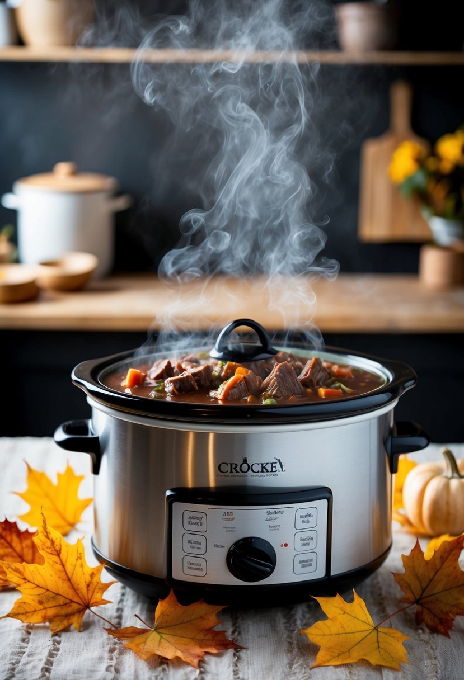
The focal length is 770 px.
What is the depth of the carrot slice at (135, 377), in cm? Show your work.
Edge pixels: (138, 369), (129, 388)
Real span ≈ 2.9 cm
Span in the image = √((138 - 129)² + (388 - 369)²) = 21 px
Depth = focal length · real span / span in the image = 770 · 2.9 / 21 = 106.3 cm
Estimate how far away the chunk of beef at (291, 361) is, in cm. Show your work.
Edge pixels: (276, 354), (302, 369)
Real span ≈ 4.4 cm
Span in the image = √((302 - 276)² + (369 - 354)²) = 30 px
Depth = focal length · real span / span in the image = 770 · 4.4 / 30 = 112.9 cm
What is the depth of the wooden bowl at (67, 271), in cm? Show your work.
Edge pixels: (36, 267), (96, 267)
Real span ≈ 22.1 cm
Span in the image = 96 - 36 = 60 px
Depth = focal length · real span / span in the image = 770 · 22.1 / 60 = 283.6 cm
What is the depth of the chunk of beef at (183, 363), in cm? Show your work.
Edge pixels: (172, 367), (199, 359)
Real span ≈ 4.1 cm
Span in the image = √((199 - 172)² + (367 - 359)²) = 28 px
Depth = focal length · real span / span in the image = 770 · 4.1 / 28 = 112.7 cm
